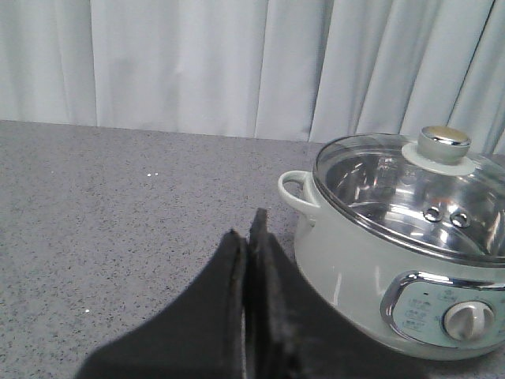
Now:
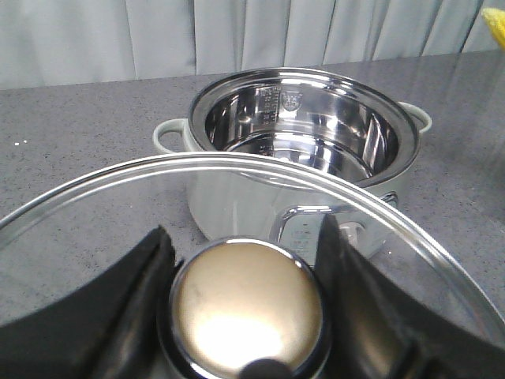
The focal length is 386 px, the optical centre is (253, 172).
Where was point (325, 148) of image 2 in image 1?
[442, 229]
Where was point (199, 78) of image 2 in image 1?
[311, 145]
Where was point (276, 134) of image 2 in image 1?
[391, 206]
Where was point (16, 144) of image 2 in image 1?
[149, 175]
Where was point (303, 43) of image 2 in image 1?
[419, 127]
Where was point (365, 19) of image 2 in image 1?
[489, 112]
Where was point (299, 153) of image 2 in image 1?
[413, 228]
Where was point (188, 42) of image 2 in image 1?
[308, 111]
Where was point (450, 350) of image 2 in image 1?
on the gripper
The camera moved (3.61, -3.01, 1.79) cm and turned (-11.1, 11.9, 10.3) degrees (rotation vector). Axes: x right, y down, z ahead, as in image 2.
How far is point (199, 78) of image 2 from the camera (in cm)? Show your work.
In image 1: (311, 145)
Lens distortion: small
Corrected for the turn = (311, 145) rotated by (11.1, -11.9, -10.3) degrees = (218, 65)
Disparity in x = 218 - 199 = 19 px
Pixels from centre = 218 - 253 = -35 px
Depth = (focal length * move right - pixels from centre * move ahead) / disparity = (386 * 3.61 - (-35) * 1.79) / 19 = (1393.46 - (-62.65)) / 19 = 1456.11 / 19 = 76.6 cm
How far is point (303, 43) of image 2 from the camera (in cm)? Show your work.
In image 1: (419, 127)
Lens distortion: small
Corrected for the turn = (419, 127) rotated by (11.1, -11.9, -10.3) degrees = (319, 32)
Disparity in x = 319 - 303 = 16 px
Pixels from centre = 319 - 253 = 66 px
Depth = (focal length * move right - pixels from centre * move ahead) / disparity = (386 * 3.61 - 66 * 1.79) / 16 = (1393.46 - 118.14) / 16 = 1275.32 / 16 = 79.7 cm
